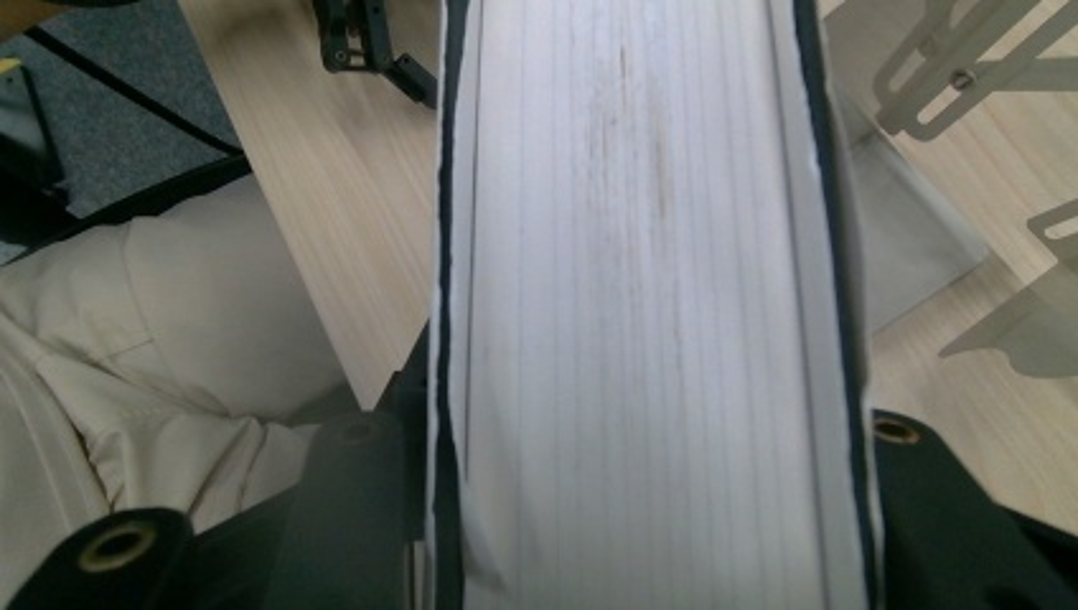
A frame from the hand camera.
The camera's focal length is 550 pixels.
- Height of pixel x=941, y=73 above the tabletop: 0.057 m
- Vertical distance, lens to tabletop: 0.289 m
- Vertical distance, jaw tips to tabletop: 0.177 m
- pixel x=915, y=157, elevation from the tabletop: 0.000 m
